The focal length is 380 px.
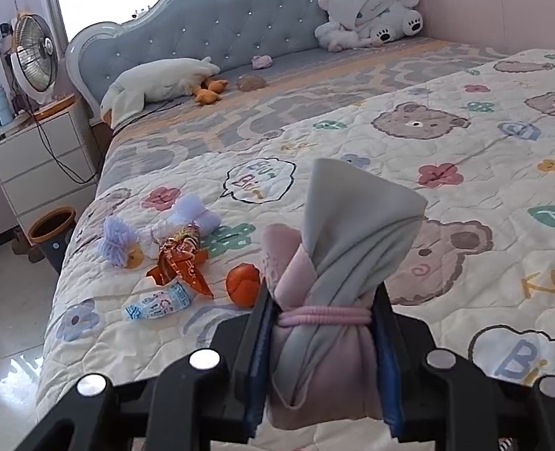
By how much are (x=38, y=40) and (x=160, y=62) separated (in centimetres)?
74.4

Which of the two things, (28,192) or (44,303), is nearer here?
(44,303)

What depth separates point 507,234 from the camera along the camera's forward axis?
420 millimetres

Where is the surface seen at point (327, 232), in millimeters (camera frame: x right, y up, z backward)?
(14, -2, -106)

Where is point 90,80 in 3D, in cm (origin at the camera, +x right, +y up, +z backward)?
(-110.8, 79.6, -188.0)

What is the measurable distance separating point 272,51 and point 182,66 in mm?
635

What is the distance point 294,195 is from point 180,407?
1.913 ft

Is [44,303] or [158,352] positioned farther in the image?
[44,303]

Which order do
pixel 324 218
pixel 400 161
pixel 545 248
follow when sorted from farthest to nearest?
1. pixel 400 161
2. pixel 545 248
3. pixel 324 218

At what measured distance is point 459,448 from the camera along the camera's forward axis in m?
0.05

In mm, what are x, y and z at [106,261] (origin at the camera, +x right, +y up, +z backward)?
(-283, -63, -579)

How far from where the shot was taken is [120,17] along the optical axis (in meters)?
2.00

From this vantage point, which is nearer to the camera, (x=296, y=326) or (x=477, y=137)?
(x=296, y=326)

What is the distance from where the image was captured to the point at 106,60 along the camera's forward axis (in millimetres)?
1861

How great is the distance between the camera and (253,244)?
0.55 m

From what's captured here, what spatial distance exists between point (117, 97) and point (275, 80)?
0.83 metres

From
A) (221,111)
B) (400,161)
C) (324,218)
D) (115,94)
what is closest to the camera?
(324,218)

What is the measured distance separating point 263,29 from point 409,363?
233.4 cm

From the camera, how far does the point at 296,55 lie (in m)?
2.10

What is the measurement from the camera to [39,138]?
1683 mm

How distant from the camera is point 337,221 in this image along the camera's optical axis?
0.350ft

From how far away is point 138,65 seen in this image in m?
1.81

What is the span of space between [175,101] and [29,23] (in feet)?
3.24
